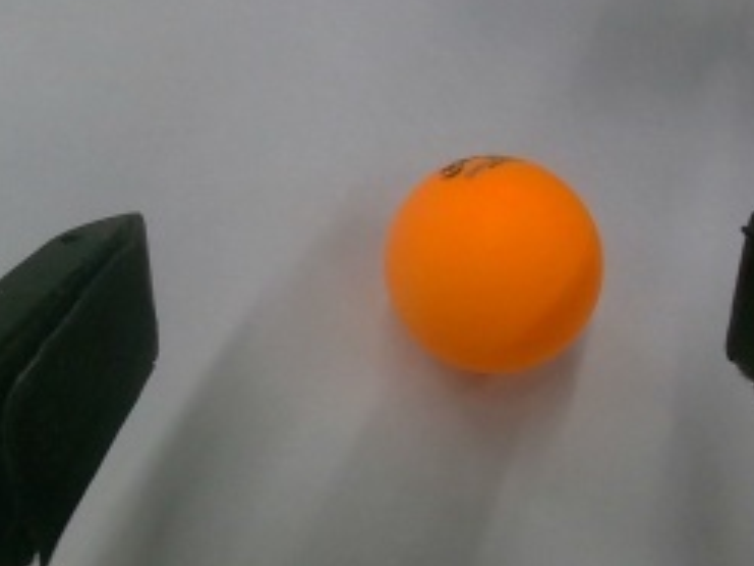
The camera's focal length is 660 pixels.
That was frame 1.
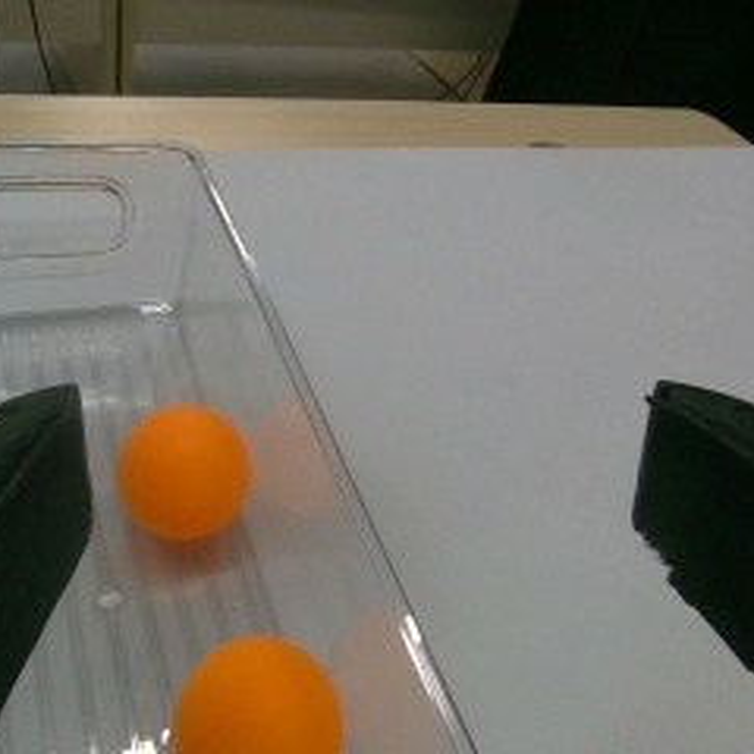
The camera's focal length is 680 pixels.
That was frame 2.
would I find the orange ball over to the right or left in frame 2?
left

